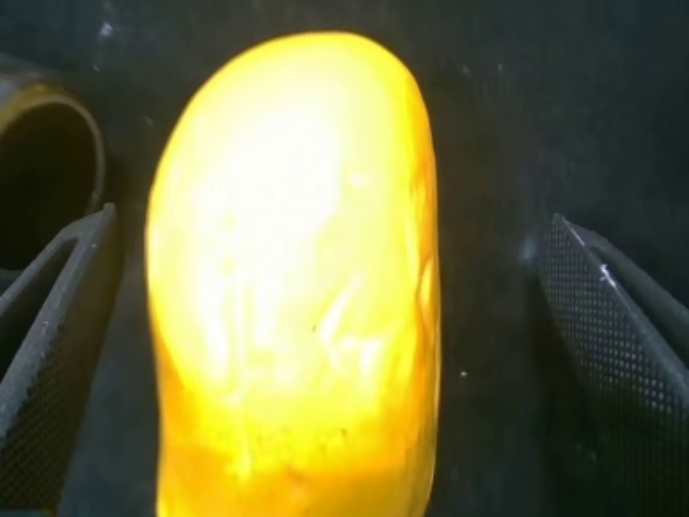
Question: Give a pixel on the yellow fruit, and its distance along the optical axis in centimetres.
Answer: (297,292), 9 centimeters

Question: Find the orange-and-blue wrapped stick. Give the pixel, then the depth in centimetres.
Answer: Not visible

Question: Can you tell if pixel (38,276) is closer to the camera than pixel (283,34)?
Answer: Yep

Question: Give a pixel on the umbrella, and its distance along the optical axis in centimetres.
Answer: Not in the image

